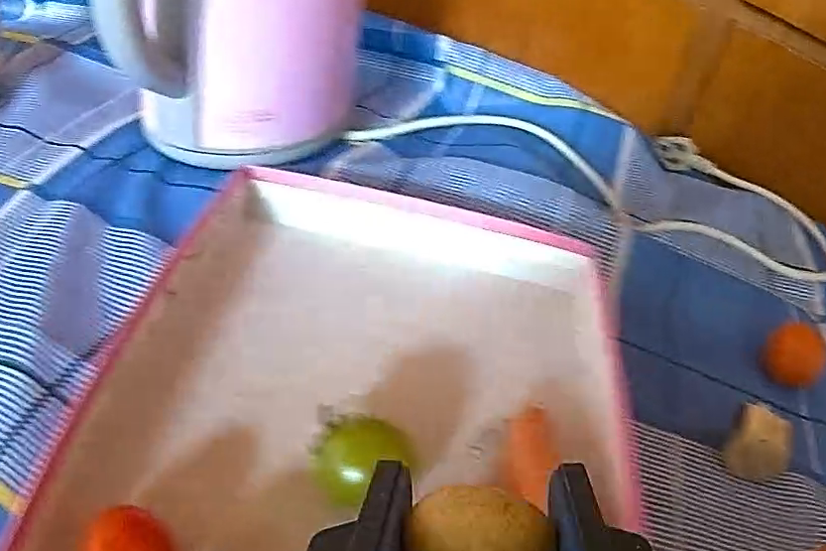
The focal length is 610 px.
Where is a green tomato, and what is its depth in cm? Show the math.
Location: (352, 444)
Edge pixels: (317, 482), (399, 430)
Span in the image = √((399 − 317)² + (482 − 430)²) = 97 px
Real span ≈ 3.2 cm
Depth = focal length × real span ÷ span in the image = 610 × 3.2 ÷ 97 = 20.1 cm
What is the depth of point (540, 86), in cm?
49.0
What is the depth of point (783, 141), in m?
0.49
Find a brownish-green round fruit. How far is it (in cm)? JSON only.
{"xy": [479, 547], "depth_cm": 9.8}
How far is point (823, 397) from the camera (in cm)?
33.3
